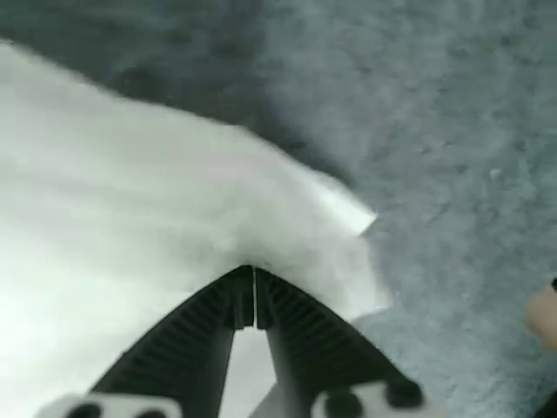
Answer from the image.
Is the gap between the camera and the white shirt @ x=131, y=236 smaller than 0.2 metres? yes
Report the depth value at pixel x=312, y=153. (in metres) 0.115
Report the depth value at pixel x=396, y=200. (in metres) 0.125
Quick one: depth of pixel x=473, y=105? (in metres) 0.109
